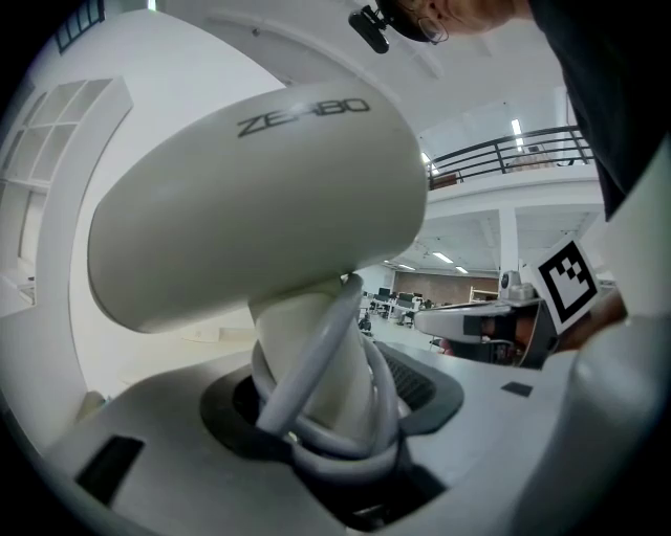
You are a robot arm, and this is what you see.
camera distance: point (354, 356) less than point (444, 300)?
Yep
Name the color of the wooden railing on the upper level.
The railing is not wooden-looking; it's dark metal bars.
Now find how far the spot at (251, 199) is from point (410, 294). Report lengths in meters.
6.04 m
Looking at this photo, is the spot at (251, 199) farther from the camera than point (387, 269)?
Nope
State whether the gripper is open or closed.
No gripper fingers or jaws can be clearly made out, so it's not possible to tell whether it is open or closed.
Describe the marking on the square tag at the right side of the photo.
It has a black-and-white pattern of blocky squares, like a fiducial marker.
